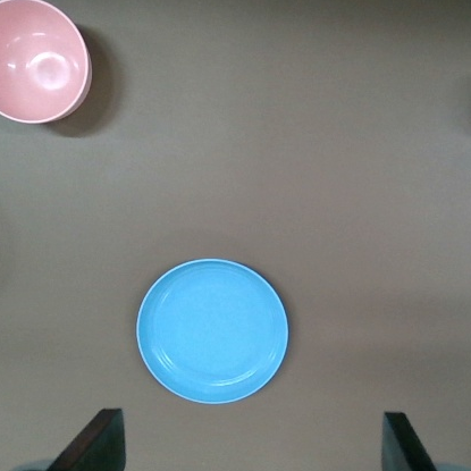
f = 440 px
the pink bowl at <27, 57> z-depth (cm): 52
depth reading for the blue plate at <211, 318> (cm): 60
object width the blue plate at <211, 318> (cm): 20
